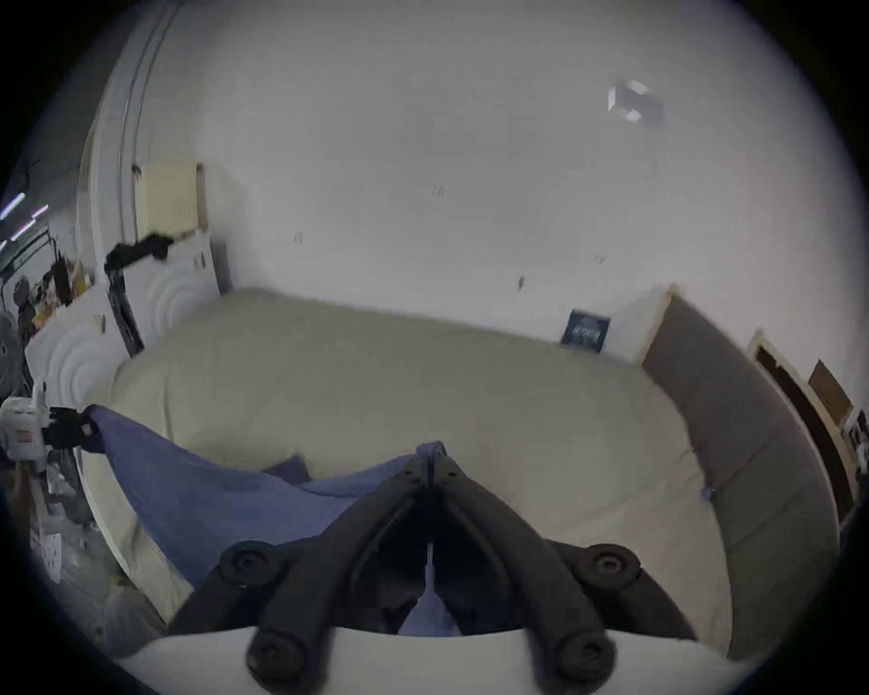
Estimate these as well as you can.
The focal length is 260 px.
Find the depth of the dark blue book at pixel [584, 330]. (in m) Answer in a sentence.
The camera's distance to the dark blue book at pixel [584, 330] comes out to 0.925 m.

